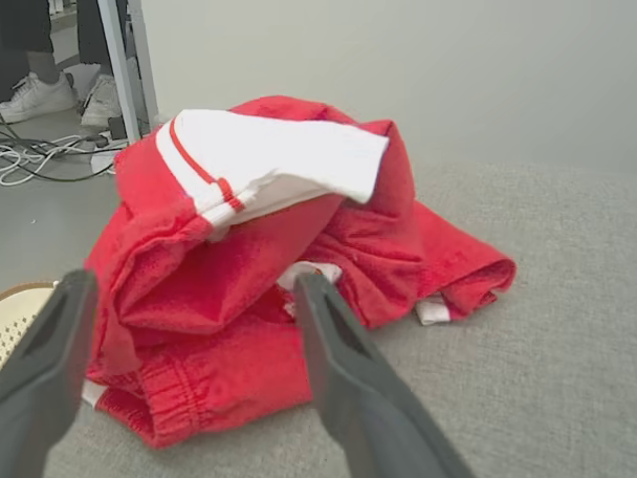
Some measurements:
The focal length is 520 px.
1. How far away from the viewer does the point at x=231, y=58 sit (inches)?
It's roughly 33.1 inches from the lens.
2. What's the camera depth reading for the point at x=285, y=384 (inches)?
8.3 inches.
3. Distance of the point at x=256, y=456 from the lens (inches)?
8.4 inches, roughly.
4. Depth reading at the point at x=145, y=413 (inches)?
Maybe 8.0 inches.
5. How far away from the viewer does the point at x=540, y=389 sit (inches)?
The point at x=540, y=389 sits about 9.4 inches away.
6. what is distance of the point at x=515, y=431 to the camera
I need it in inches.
Depth: 8.7 inches.
